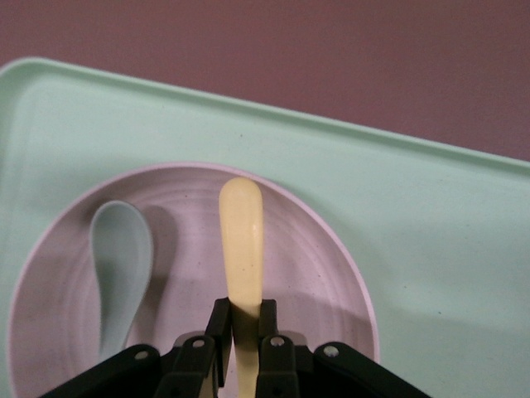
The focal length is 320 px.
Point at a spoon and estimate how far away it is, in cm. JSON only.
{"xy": [120, 232], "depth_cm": 18.2}
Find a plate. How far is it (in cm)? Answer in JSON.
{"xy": [311, 275], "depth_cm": 18.6}
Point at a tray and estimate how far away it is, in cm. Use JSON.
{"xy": [429, 217], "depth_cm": 18.4}
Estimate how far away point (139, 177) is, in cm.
17.2
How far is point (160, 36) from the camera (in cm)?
19.7
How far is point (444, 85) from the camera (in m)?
0.18
